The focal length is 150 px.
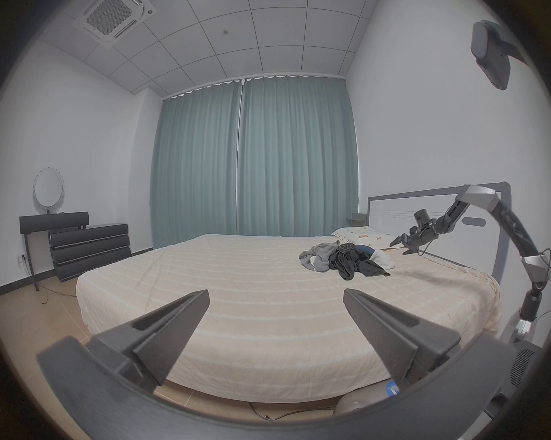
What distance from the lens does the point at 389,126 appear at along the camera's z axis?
3.464ft

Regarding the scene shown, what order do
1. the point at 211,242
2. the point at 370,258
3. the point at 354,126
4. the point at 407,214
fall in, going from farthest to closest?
the point at 354,126 → the point at 211,242 → the point at 407,214 → the point at 370,258

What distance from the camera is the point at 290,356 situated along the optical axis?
25.9cm

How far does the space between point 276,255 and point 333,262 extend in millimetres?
387

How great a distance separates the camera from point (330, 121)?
183.6 cm

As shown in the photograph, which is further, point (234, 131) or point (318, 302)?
point (234, 131)

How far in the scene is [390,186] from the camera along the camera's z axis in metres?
1.183

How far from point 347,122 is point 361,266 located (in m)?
2.121

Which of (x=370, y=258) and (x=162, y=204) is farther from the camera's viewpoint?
(x=162, y=204)

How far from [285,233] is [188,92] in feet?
9.955

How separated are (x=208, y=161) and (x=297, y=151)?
1.289 metres

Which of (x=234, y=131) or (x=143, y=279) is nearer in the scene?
(x=143, y=279)

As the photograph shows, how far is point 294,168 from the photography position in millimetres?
1927

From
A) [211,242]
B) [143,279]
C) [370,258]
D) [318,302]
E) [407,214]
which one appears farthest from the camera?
[211,242]

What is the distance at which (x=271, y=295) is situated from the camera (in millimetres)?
506

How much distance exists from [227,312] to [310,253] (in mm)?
584

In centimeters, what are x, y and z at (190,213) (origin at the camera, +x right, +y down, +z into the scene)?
(-126.8, -8.9, 207.7)

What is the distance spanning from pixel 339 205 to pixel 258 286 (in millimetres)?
1730

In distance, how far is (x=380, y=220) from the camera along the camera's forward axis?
4.358 ft

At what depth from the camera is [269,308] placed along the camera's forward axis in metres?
0.431

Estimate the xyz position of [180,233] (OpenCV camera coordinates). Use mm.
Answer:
(-1484, 212, 2118)

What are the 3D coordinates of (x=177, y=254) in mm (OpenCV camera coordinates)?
(-670, 239, 905)

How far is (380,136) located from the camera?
1251 millimetres
